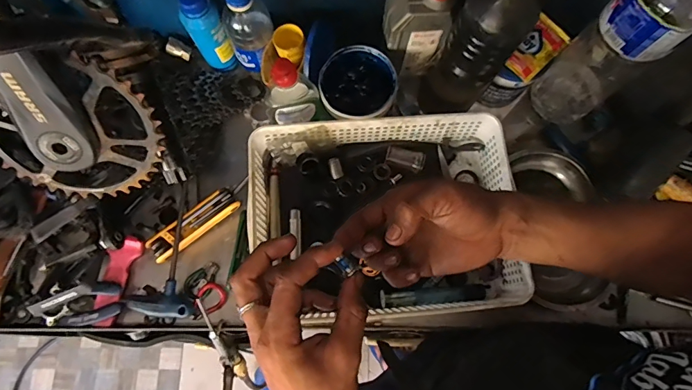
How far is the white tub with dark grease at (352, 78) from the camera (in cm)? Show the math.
Edges: (317, 82), (397, 82)
Real span ≈ 11.3 cm
Span in pixels = 397 - 317 = 80 px
Focal length ≈ 410 px
Depth = focal length · real span / span in pixels = 410 · 11.3 / 80 = 57.9 cm
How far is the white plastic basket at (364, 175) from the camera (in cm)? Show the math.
Edges: (248, 188), (514, 188)
Real span ≈ 35.5 cm
Span in pixels = 514 - 248 = 266 px
Depth = focal length · real span / span in pixels = 410 · 35.5 / 266 = 54.7 cm
